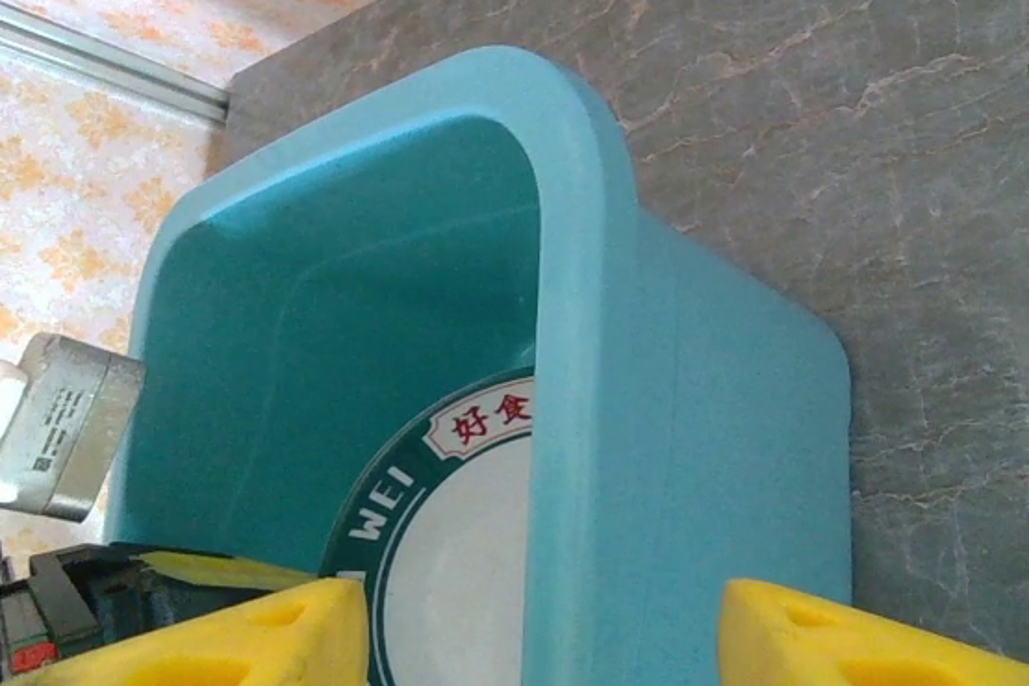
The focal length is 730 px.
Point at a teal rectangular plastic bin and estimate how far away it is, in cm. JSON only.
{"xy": [445, 234], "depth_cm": 24.2}
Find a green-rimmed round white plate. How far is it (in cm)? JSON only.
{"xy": [432, 518], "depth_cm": 24.9}
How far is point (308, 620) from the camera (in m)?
0.077
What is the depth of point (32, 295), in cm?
67.1
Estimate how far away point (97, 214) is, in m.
0.708
